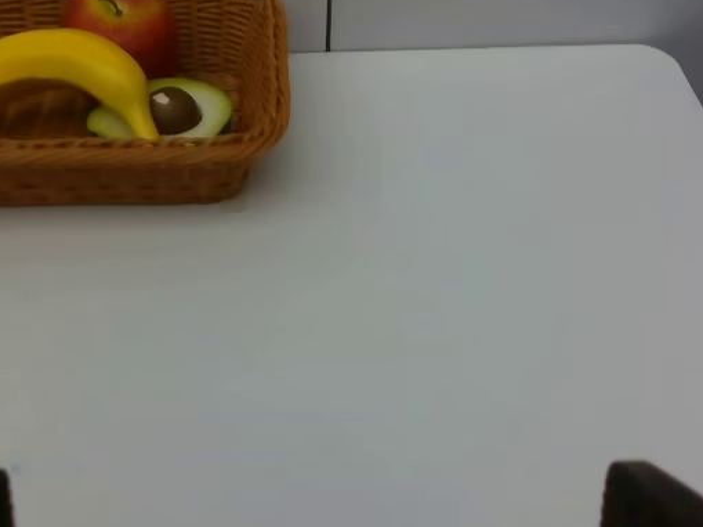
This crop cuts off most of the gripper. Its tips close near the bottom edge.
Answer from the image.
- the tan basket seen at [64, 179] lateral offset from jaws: Left: 12.9 centimetres
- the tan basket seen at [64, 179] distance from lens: 48.0 centimetres
